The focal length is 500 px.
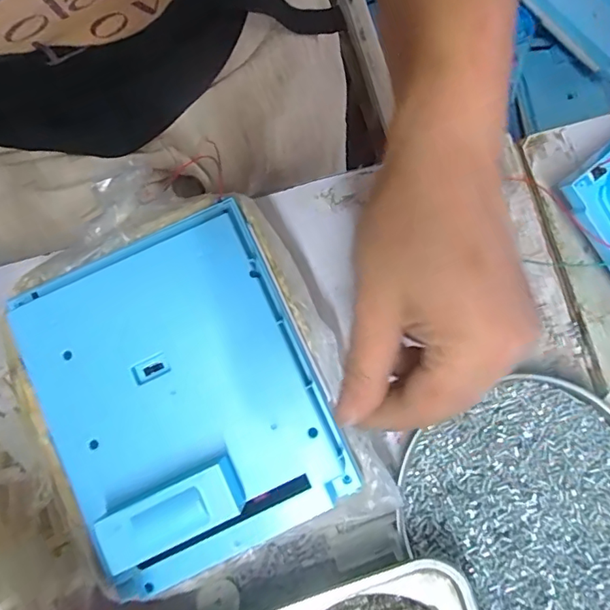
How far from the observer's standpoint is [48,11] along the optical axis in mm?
188

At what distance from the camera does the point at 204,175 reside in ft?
1.337

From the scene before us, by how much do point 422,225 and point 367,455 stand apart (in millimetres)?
133

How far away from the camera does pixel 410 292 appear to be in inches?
7.27

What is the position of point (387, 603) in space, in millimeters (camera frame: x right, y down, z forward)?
(41, 144, 259)

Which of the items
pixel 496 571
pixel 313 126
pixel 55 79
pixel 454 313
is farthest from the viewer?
pixel 313 126

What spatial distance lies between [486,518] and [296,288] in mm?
164

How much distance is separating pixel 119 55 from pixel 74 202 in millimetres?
111

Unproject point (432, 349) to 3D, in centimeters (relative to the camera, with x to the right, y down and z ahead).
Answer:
(4.8, 1.6, 18.8)

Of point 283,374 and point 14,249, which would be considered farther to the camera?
point 14,249

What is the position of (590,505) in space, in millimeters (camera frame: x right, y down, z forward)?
(158, 110, 284)

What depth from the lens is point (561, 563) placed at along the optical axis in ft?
0.920

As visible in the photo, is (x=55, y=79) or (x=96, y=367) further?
(x=55, y=79)

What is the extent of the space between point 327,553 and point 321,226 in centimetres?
18.7

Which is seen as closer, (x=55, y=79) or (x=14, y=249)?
(x=55, y=79)

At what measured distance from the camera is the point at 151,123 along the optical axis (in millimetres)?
363

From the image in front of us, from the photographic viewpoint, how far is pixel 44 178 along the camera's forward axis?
373 mm

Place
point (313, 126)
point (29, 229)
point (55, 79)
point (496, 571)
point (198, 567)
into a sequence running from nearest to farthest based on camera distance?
point (198, 567)
point (496, 571)
point (55, 79)
point (29, 229)
point (313, 126)

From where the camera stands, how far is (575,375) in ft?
0.965

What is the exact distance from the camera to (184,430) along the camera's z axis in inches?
9.73

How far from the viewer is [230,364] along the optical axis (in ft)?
0.818

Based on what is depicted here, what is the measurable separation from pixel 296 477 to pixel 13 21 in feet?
0.731
